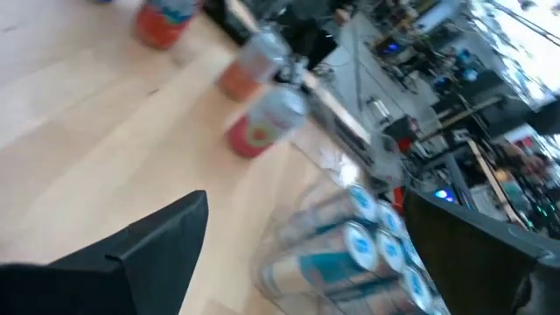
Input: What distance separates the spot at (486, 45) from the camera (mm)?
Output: approx. 3897 mm
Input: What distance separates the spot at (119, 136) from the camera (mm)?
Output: approx. 329 mm
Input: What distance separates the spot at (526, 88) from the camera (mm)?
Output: approx. 3616 mm
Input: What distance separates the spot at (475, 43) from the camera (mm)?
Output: approx. 3964 mm
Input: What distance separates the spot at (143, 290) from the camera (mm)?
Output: approx. 65 mm
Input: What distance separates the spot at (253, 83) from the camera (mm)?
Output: approx. 481 mm
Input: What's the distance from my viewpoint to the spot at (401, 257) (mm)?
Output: approx. 343 mm
